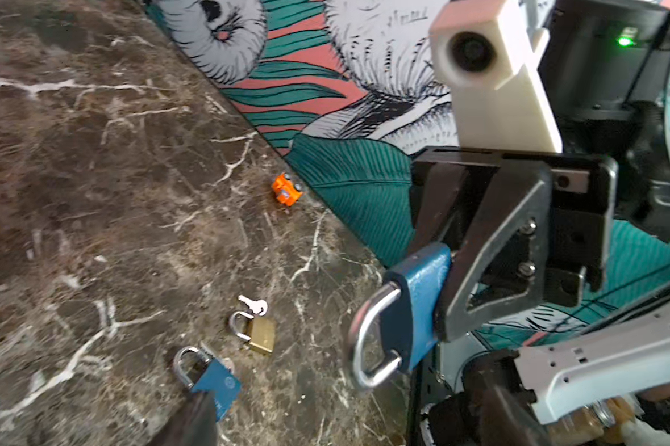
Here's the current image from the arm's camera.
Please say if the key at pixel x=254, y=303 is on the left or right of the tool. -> left
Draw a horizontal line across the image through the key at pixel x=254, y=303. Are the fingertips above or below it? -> below
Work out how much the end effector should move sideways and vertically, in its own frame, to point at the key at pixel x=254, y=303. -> left 9.6 centimeters, down 20.8 centimeters
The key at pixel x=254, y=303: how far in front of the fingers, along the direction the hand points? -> 26.7 centimeters
